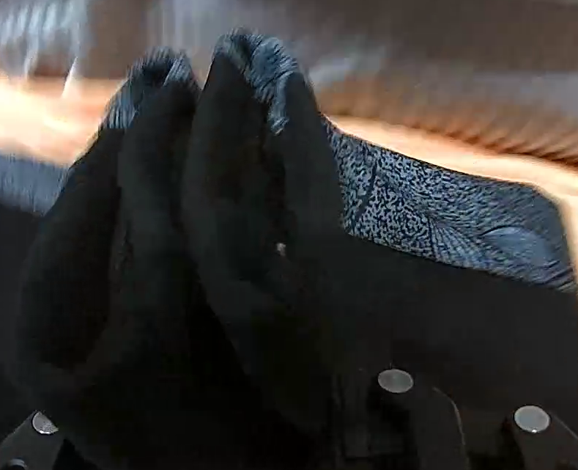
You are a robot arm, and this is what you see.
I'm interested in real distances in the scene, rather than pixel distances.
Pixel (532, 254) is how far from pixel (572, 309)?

About 3.8 centimetres.

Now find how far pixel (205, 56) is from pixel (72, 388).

About 21.2 centimetres.

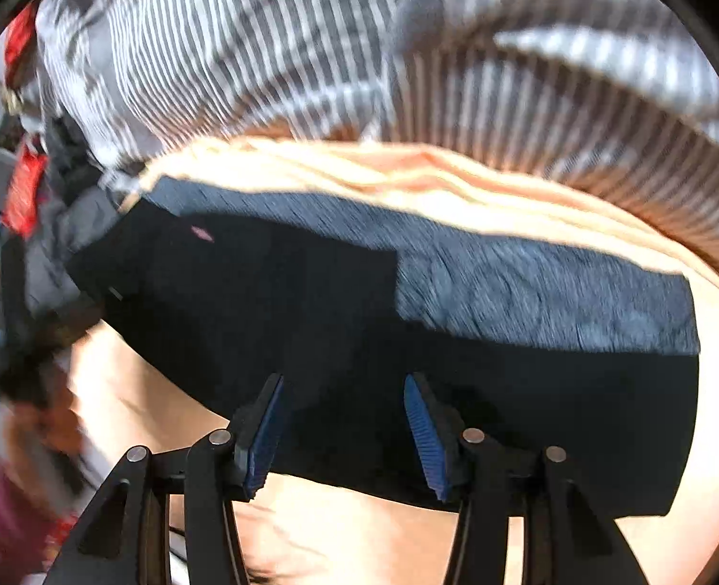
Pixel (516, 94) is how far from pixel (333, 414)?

About 22.2 centimetres.

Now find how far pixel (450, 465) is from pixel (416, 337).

About 10.5 centimetres.

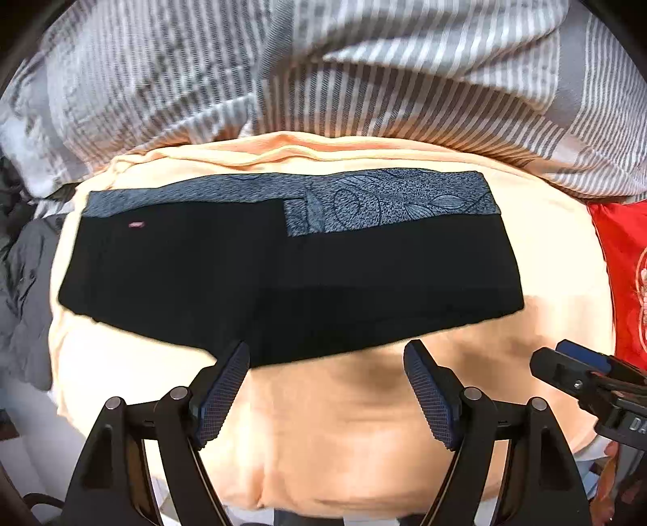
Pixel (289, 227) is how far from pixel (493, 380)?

About 27.4 centimetres.

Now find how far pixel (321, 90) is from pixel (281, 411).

About 32.8 centimetres.

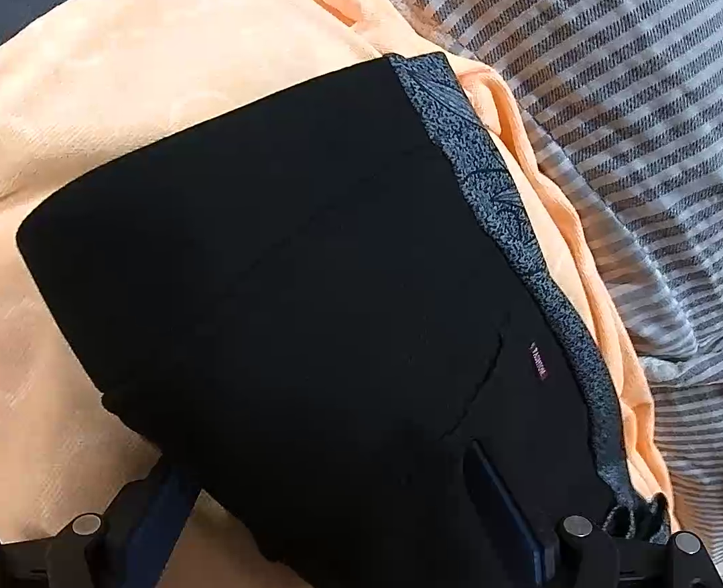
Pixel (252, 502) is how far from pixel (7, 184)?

About 11.0 centimetres.

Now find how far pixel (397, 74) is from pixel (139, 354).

About 12.5 centimetres.

